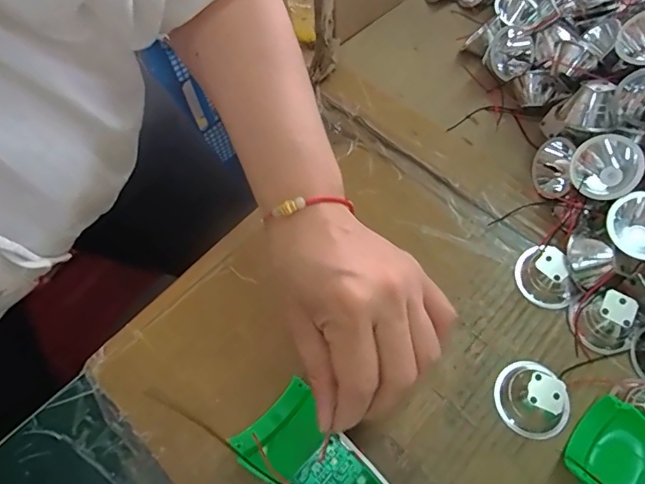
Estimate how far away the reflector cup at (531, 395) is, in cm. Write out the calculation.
Opposite edges: (532, 361), (532, 440)
Real size ≈ 4.6 cm
Size in the image = 440 - 361 = 79 px
Focal length ≈ 480 px
Depth = focal length * real size / size in the image = 480 * 4.6 / 79 = 27.9 cm
